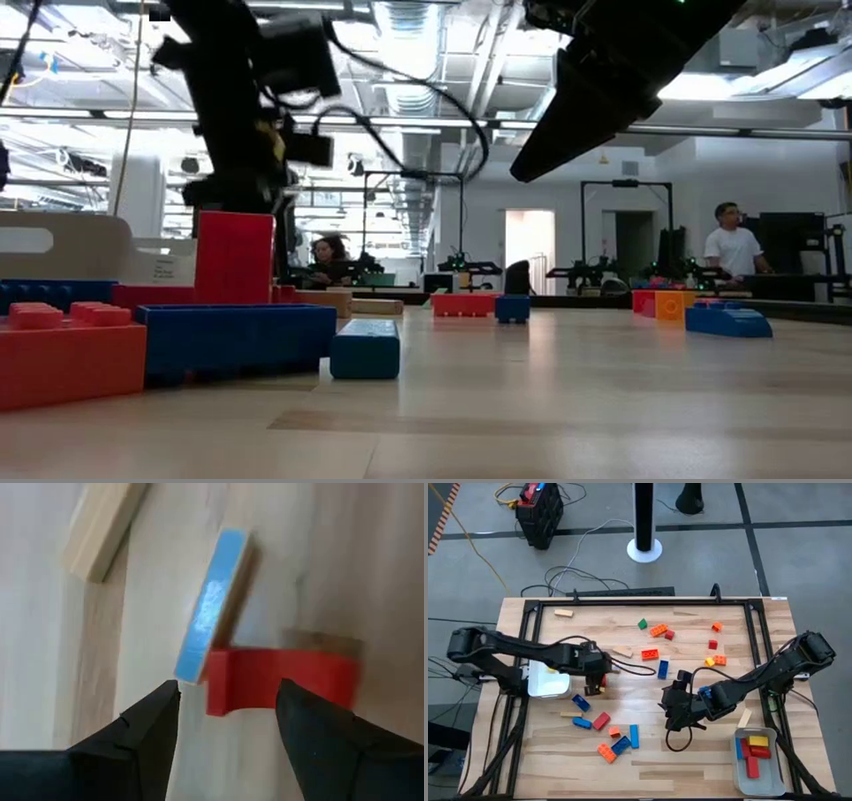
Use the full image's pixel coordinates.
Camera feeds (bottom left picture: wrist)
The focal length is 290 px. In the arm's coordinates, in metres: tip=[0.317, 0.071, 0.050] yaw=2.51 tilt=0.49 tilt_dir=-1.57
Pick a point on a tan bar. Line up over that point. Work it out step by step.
Tan bar: pixel (104, 528)
Where the gripper would land: (235, 689)
Gap right in the image ~ -0.068 m
Gap up in the image ~ 0.083 m
Image right, in the arm's axes = (cos(yaw), sin(yaw)) = (cos(2.51), sin(2.51)) = (-0.807, 0.590)
Image up, in the arm's axes = (-sin(yaw), cos(yaw)) = (-0.590, -0.807)
Move = gap right * image right + gap up * image up = -0.068 * (-0.807, 0.590) + 0.083 * (-0.590, -0.807) = (0.006, -0.107) m
New position = tip + move = (0.317, 0.071) + (0.006, -0.107) = (0.323, -0.036) m
Distance to move = sqrt(0.006**2 + (-0.107)**2) = 0.107 m
Lined up to begin with (within 0.02 m)? 0.107 >= 0.02, so no
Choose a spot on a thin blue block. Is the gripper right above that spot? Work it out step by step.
Thin blue block: pixel (210, 606)
Where the gripper would land: (235, 689)
Gap right in the image ~ -0.009 m
Gap up in the image ~ 0.037 m
Image right, in the arm's axes = (cos(yaw), sin(yaw)) = (cos(2.51), sin(2.51)) = (-0.807, 0.590)
Image up, in the arm's axes = (-sin(yaw), cos(yaw)) = (-0.590, -0.807)
Move = gap right * image right + gap up * image up = -0.009 * (-0.807, 0.590) + 0.037 * (-0.590, -0.807) = (-0.015, -0.035) m
New position = tip + move = (0.317, 0.071) + (-0.015, -0.035) = (0.302, 0.036) m
Distance to move = sqrt((-0.015)**2 + (-0.035)**2) = 0.038 m
Lined up (within 0.02 m)? 0.038 >= 0.02, so no
